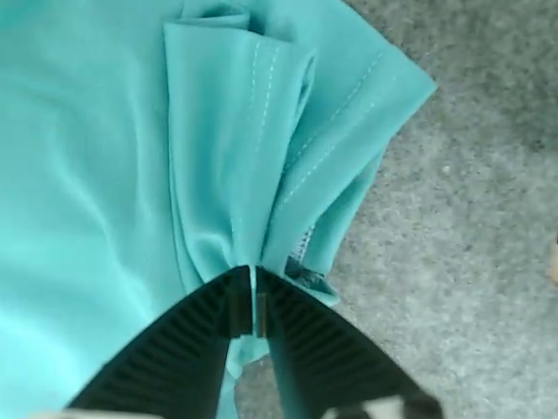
Estimate how far from the lens the spot at pixel <251, 146> is.
Options: 13 centimeters | 9 centimeters
13 centimeters
camera to the spot at pixel <220, 75> distance pls
Options: 13 centimeters | 23 centimeters
13 centimeters
Would the spot at pixel <2, 167> be more than 30 centimeters from the camera in this shot?
Options: Yes | No
No
What's the camera depth reading for the spot at pixel <15, 51>?
Options: 6 centimeters | 13 centimeters
13 centimeters
How far into the scene is the spot at pixel <495, 39>, counting from the camera?
Options: 9 centimeters | 14 centimeters
14 centimeters
Is distance camera to the spot at pixel <357, 221> smaller than 8.8 centimeters?
Options: No | Yes
No
What's the z-distance of the spot at pixel <431, 116> from the camera?
Options: 26 centimeters | 45 centimeters | 15 centimeters
15 centimeters
